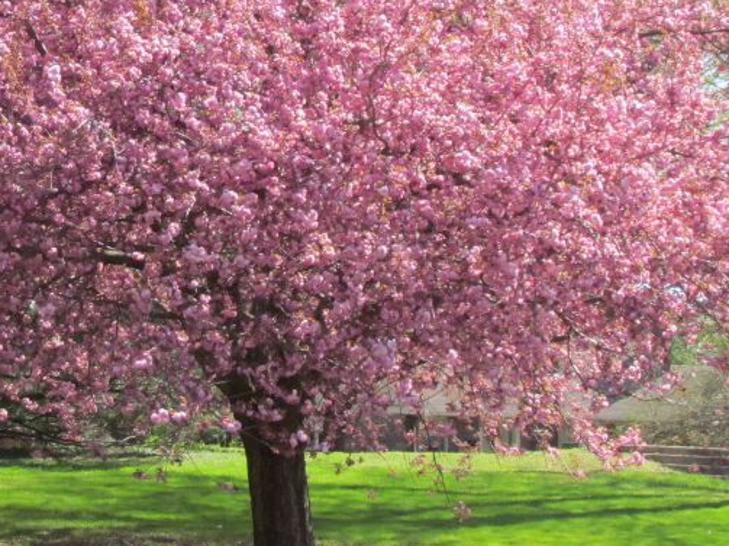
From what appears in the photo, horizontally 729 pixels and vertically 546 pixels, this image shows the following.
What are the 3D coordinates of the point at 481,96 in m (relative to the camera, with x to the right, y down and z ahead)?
(1.24, -1.87, 16.15)

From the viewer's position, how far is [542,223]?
1514 centimetres

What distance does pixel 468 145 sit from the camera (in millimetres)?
15381

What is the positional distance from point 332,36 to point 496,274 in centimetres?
290

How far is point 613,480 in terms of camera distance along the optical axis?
112 feet

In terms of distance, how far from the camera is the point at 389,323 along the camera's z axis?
1541 centimetres

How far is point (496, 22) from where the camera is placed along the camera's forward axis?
17018 mm

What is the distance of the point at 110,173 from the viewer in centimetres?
1478

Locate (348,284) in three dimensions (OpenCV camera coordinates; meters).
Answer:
(-0.16, 0.11, 14.85)

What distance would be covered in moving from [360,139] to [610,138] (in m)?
2.63

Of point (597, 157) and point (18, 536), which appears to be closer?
point (597, 157)

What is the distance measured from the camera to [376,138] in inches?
601

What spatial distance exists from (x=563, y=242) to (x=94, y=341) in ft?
17.0

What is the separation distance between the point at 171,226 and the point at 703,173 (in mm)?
6377

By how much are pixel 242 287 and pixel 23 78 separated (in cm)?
323

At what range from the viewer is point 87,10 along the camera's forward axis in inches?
611

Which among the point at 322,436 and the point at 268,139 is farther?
the point at 322,436

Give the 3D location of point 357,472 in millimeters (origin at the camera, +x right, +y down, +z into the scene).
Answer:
(-165, 4218, 32253)

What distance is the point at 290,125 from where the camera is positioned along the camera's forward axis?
49.5 feet

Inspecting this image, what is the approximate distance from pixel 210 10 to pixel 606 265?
4805mm

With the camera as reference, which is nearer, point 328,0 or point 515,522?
point 328,0

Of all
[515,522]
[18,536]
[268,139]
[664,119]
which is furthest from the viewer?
[515,522]

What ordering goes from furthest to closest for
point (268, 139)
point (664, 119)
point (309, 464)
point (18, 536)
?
1. point (309, 464)
2. point (18, 536)
3. point (664, 119)
4. point (268, 139)
